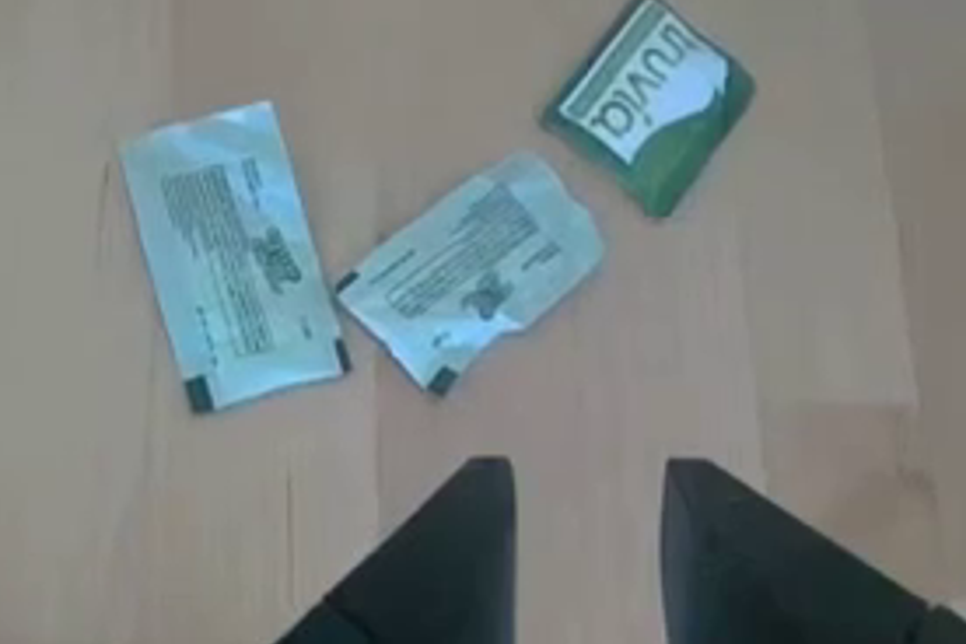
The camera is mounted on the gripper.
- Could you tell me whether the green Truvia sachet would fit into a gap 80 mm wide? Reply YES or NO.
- YES
